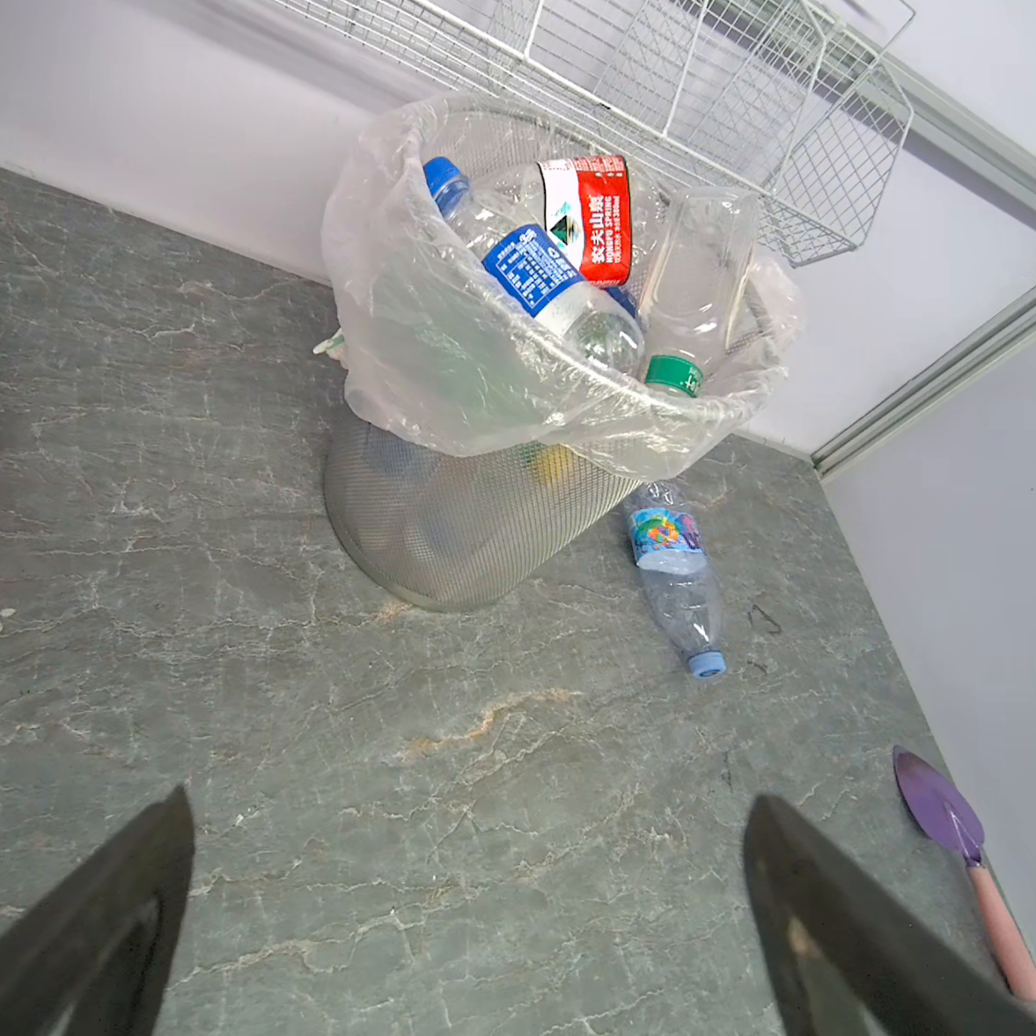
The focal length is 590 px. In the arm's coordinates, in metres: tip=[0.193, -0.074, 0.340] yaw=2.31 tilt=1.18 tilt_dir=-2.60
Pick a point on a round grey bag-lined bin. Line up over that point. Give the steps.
Round grey bag-lined bin: at (445, 527)
Going straight down, the gripper lands at: (198, 952)
Offset right in the image ≈ 0.097 m
Offset up in the image ≈ 0.225 m
Image right, in the arm's axes = (cos(yaw), sin(yaw)) = (cos(2.31), sin(2.31)) = (-0.674, 0.739)
Image up, in the arm's axes = (-sin(yaw), cos(yaw)) = (-0.739, -0.674)
Move = offset right × image right + offset up × image up = 0.097 × (-0.674, 0.739) + 0.225 × (-0.739, -0.674) = (-0.232, -0.080) m
New position = tip + move = (0.193, -0.074) + (-0.232, -0.080) = (-0.039, -0.154) m
Distance to move = √((-0.232)² + (-0.080)²) = 0.245 m
Lined up already (within 0.02 m)? 0.245 ≥ 0.02, so no
